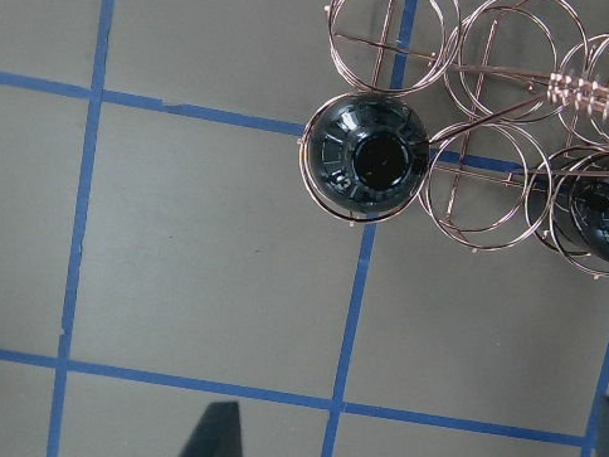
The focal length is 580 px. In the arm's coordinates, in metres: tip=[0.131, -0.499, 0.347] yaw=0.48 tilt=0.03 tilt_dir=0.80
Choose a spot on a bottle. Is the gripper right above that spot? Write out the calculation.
Bottle: at (370, 151)
Spot straight below the gripper: (373, 229)
Offset right in the image ≈ -0.009 m
Offset up in the image ≈ 0.070 m
Image right, in the arm's axes = (cos(yaw), sin(yaw)) = (cos(0.48), sin(0.48)) = (0.887, 0.462)
Image up, in the arm's axes = (-sin(yaw), cos(yaw)) = (-0.462, 0.887)
Move = offset right · image right + offset up · image up = -0.009 · (0.887, 0.462) + 0.070 · (-0.462, 0.887) = (-0.040, 0.058) m
Target = tip + move = (0.131, -0.499) + (-0.040, 0.058) = (0.091, -0.441) m
Distance to move = √((-0.040)² + 0.058²) = 0.070 m
Lined up (within 0.02 m)? 0.070 ≥ 0.02, so no
